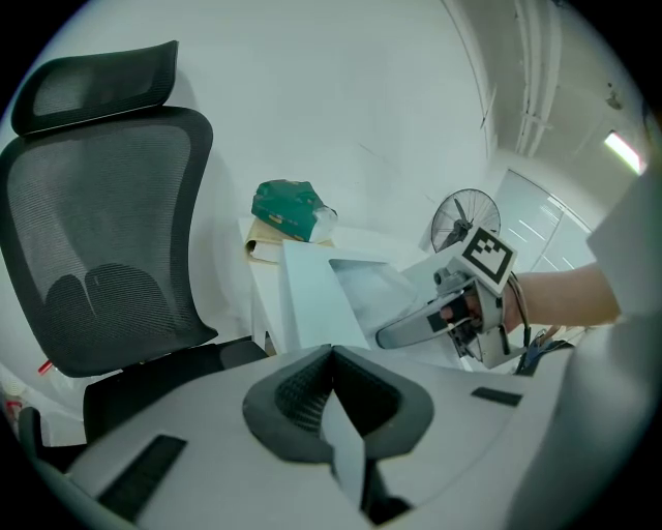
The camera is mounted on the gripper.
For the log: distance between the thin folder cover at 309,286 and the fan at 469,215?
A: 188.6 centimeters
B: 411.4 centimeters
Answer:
A
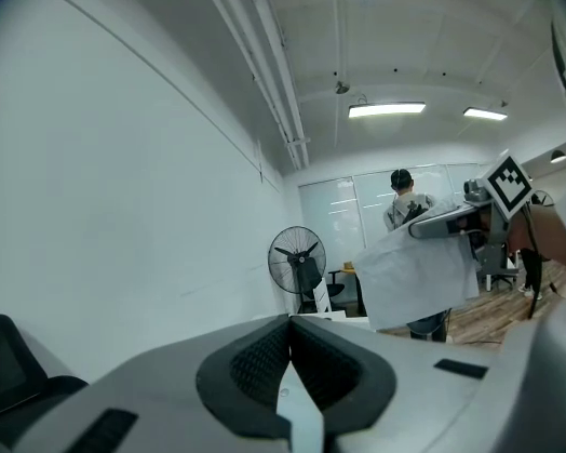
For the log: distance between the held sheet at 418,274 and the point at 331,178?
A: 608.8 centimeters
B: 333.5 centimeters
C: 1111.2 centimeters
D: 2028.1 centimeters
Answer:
B
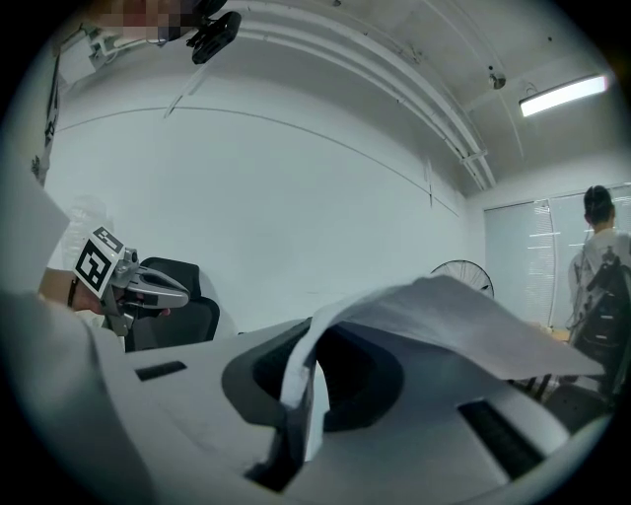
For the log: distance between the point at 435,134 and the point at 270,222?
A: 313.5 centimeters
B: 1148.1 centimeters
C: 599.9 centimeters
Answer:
A
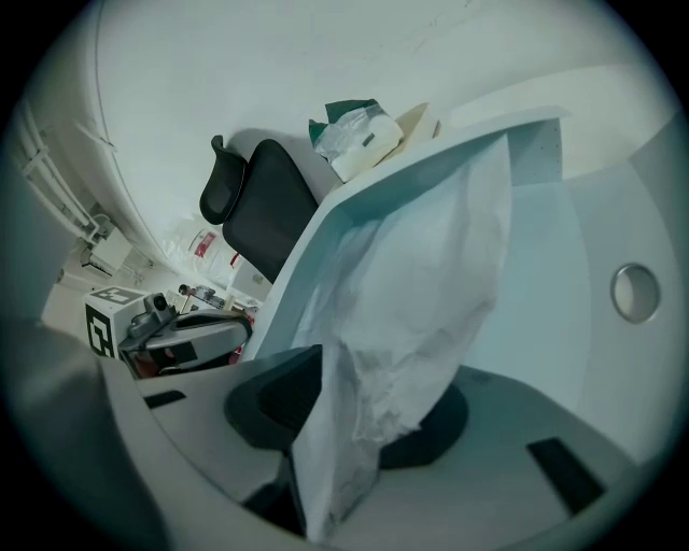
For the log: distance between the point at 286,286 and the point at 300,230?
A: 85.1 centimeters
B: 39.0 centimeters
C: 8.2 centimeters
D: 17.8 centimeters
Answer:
B
